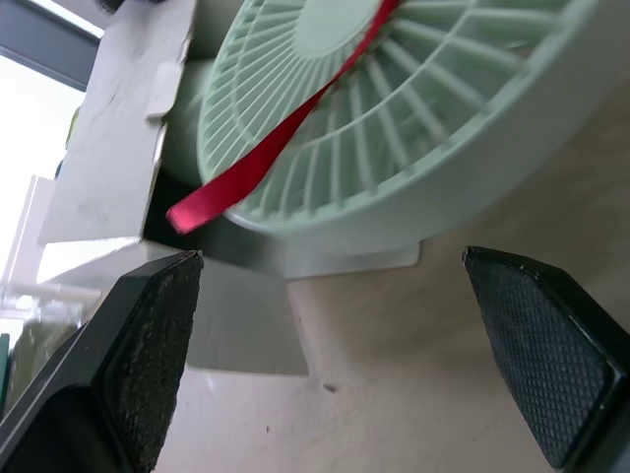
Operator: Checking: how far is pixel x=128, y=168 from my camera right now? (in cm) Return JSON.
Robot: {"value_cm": 18.3}
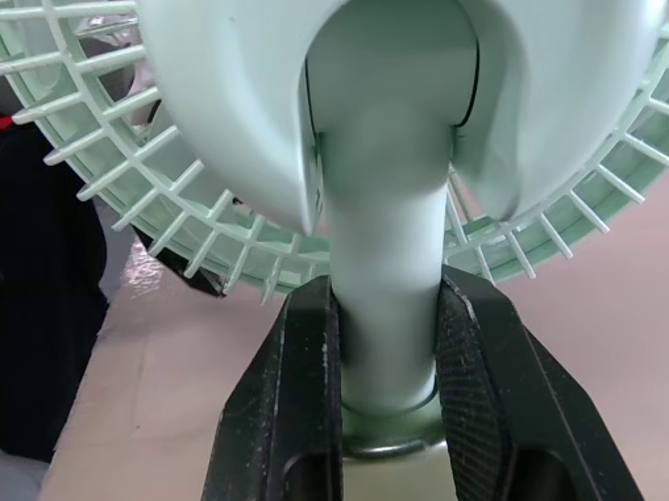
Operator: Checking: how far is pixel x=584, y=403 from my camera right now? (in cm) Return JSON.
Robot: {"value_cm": 6.3}
